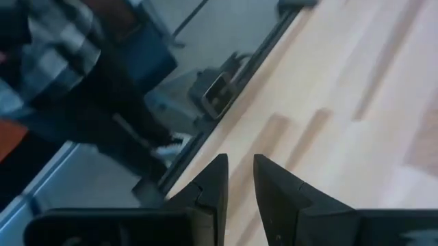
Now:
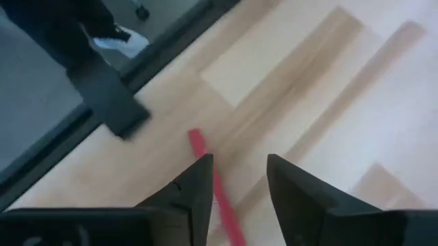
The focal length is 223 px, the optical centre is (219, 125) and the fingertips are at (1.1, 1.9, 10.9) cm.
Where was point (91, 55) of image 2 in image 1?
[152, 162]
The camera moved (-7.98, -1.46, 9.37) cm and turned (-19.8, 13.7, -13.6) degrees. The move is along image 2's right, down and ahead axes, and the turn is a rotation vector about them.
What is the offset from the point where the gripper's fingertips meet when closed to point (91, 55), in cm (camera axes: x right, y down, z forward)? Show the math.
In image 1: (152, 162)
Lens distortion: small
Corrected for the turn = (152, 162) rotated by (19.8, -13.7, 13.6) degrees = (88, 58)
Parallax in x = 88 - 91 = -3 px, too small to triangulate
Depth by eye ≈ 15.2 cm
Right of the camera = (x - centre x) · depth / focal length = (91 - 219) · 15.2 / 223 = -8.7 cm
Down from the camera = (y - centre y) · depth / focal length = (55 - 125) · 15.2 / 223 = -4.8 cm
Offset = (right, down, depth) - fingertips = (-8.7, -4.8, 15.2) - (1.1, 1.9, 10.9) = (-9.8, -6.7, 4.3) cm
Between the fingers? no
